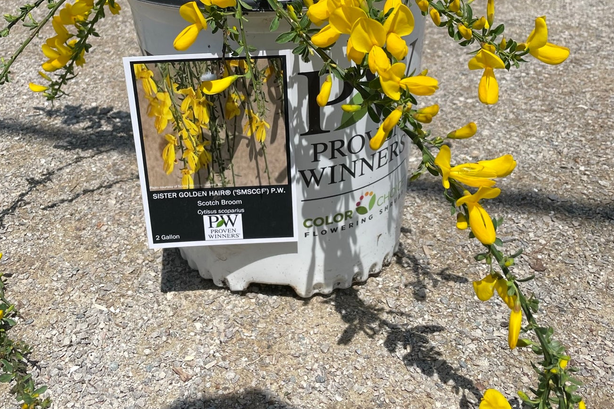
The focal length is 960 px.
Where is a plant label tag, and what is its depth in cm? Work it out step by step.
Location: (215, 148)
Edges: (191, 55), (236, 243)
Size in pixels = √((236 − 191)² + (243 − 55)²) = 193 px
True size ≈ 13.1 cm
Depth = focal length × true size / size in pixels = 960 × 13.1 / 193 = 65.2 cm
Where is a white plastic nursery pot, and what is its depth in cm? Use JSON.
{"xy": [323, 163], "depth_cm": 65.4}
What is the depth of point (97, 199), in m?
0.803
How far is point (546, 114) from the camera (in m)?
0.906
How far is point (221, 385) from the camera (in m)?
0.653
